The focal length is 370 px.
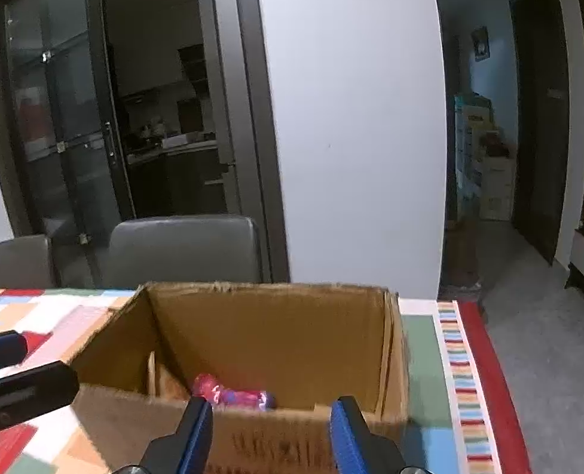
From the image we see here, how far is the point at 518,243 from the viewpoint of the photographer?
8.408 feet

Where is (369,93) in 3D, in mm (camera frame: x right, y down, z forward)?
(256, -487, 1151)

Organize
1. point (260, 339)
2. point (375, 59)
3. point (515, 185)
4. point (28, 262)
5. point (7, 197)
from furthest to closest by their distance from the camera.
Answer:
point (515, 185) > point (7, 197) > point (375, 59) > point (28, 262) > point (260, 339)

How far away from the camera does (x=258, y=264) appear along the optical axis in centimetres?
66.7

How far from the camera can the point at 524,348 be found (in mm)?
1425

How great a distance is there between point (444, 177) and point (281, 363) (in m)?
1.07

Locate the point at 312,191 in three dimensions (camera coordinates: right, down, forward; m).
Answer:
(0.073, -0.165, 1.316)

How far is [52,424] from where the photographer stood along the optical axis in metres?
0.34

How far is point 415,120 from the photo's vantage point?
1.15 m

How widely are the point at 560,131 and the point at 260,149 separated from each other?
215.0 cm

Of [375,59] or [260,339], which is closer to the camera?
[260,339]

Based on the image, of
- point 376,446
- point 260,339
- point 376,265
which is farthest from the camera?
point 376,265

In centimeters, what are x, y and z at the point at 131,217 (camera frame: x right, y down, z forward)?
(-73.7, -11.4, 160.4)

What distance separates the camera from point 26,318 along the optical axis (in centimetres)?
60.6

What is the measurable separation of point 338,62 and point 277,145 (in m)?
0.37

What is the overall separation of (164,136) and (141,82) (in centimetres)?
65.8

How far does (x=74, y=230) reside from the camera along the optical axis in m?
1.72

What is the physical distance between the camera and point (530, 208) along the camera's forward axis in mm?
2624

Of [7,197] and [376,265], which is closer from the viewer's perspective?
[376,265]

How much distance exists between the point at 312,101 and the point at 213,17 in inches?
26.09

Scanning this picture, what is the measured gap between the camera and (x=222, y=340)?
334 mm

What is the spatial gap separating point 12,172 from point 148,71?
216.7 cm

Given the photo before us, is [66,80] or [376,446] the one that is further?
[66,80]
